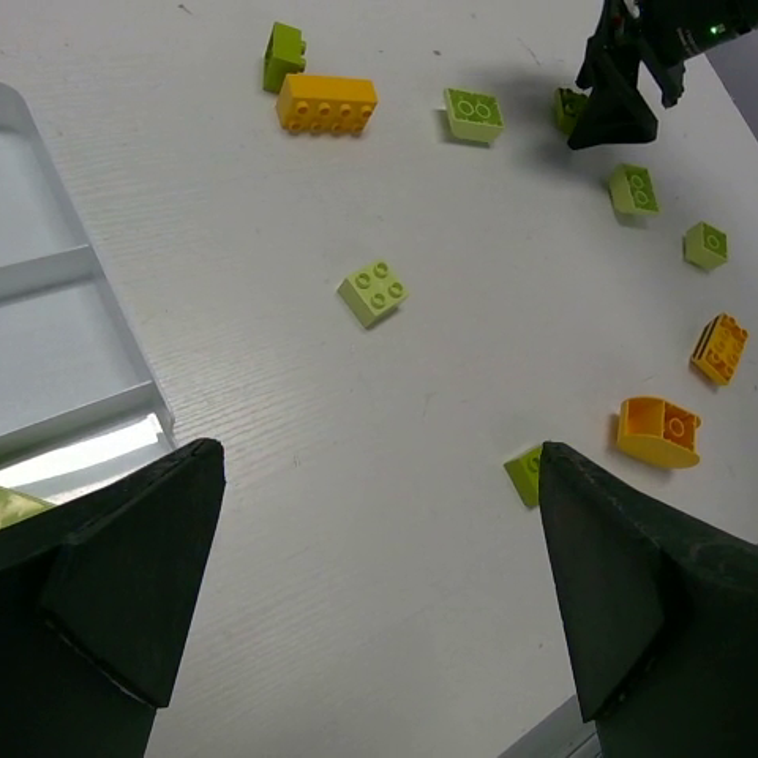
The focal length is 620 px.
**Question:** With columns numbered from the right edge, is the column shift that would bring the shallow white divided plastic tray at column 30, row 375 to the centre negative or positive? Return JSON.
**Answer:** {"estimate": "negative"}

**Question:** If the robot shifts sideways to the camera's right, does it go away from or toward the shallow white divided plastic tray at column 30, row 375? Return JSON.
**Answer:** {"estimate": "away from"}

